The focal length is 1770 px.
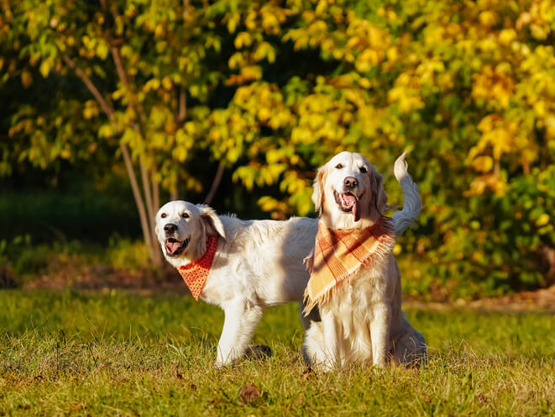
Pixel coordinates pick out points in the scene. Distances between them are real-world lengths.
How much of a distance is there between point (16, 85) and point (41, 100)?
146 cm

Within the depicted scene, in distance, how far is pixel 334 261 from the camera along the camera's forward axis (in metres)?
9.11

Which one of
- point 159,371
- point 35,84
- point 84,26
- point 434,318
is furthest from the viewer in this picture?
point 35,84

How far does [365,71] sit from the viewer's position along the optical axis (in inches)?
776

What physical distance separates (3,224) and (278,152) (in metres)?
15.1

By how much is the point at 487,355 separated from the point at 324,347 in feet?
5.35

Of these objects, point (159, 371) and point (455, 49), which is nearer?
point (159, 371)

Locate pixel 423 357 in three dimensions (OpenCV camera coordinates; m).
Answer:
(0.81, 0.82, 9.78)

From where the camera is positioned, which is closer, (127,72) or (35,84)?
(127,72)

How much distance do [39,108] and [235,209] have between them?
355 inches

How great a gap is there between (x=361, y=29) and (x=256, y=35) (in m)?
1.40

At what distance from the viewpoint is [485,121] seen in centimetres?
1802

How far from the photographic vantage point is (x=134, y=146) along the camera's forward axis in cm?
2062

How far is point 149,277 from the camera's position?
72.0 feet

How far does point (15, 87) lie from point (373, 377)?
19.3 meters

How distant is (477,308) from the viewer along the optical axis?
64.0ft

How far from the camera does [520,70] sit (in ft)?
60.3

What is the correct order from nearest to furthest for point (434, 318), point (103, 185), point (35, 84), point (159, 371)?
point (159, 371) → point (434, 318) → point (35, 84) → point (103, 185)

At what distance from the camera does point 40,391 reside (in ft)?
27.7

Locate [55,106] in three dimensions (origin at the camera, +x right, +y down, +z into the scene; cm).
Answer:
(-298, -137, 2377)

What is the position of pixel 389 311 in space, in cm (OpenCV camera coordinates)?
(58, 53, 913)

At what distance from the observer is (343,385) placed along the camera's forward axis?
8257 millimetres
